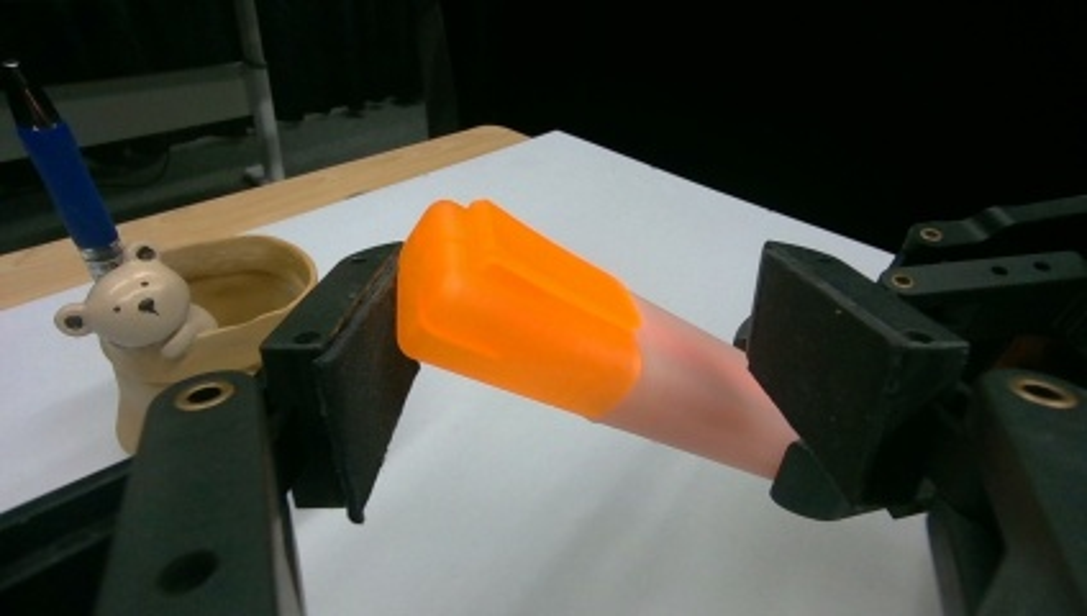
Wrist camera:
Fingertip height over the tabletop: 143 mm
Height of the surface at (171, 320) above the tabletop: 89 mm
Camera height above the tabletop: 210 mm
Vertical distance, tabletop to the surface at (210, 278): 61 mm
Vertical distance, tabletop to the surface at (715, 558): 0 mm
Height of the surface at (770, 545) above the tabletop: 0 mm
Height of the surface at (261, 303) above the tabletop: 48 mm
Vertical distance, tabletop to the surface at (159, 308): 95 mm
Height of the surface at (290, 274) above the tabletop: 67 mm
